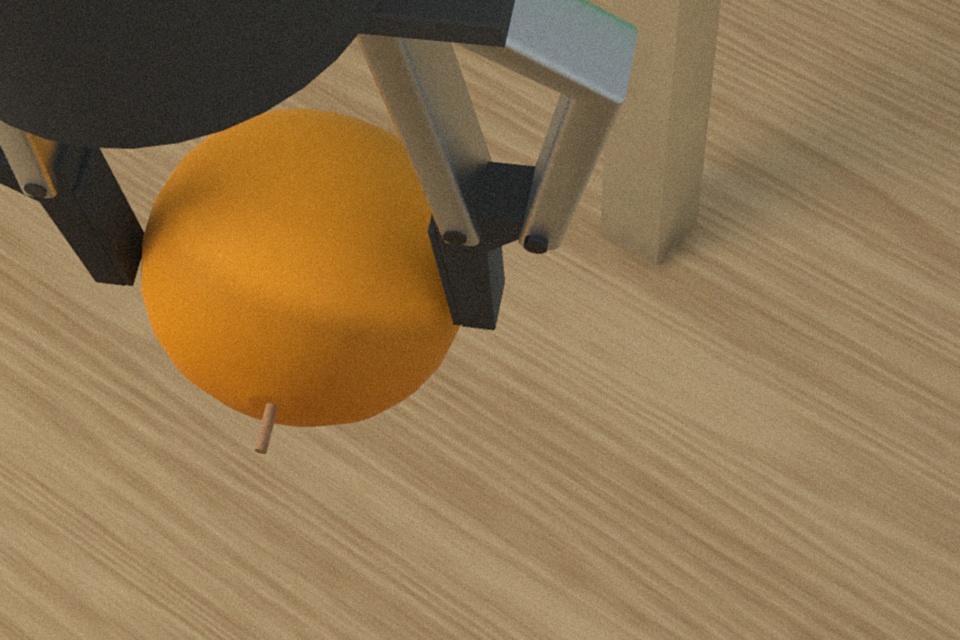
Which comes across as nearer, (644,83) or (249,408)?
(249,408)

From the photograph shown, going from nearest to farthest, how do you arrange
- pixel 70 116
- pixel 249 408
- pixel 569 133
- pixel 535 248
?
1. pixel 70 116
2. pixel 569 133
3. pixel 535 248
4. pixel 249 408

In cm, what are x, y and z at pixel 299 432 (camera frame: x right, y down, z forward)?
(-14.4, 9.0, 164.5)

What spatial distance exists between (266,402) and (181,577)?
1.168 metres

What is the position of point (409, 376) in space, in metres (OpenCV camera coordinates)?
(-0.014, 0.012, 0.419)

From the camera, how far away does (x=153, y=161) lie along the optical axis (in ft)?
6.044

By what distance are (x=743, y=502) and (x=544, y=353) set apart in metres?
0.213

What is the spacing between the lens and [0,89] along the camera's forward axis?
0.299m

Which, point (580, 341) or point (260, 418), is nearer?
point (260, 418)

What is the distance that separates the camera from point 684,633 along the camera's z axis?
1.522 m

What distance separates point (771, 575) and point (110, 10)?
4.358ft

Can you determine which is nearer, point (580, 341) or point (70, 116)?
point (70, 116)

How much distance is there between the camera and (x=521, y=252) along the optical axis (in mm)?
1768

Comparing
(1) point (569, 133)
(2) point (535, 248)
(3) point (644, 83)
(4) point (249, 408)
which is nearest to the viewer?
(1) point (569, 133)

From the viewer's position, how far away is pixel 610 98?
1.071 ft

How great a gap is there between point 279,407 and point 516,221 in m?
0.075

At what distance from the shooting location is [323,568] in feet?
5.123

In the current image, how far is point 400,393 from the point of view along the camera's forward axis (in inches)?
16.66

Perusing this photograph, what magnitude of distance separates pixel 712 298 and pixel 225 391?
1337mm

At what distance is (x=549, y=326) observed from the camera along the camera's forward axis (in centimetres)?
171.4

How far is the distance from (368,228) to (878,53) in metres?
1.591

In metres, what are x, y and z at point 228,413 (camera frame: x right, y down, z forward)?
(-0.203, 0.075, 1.658)

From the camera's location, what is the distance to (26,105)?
29.9 centimetres
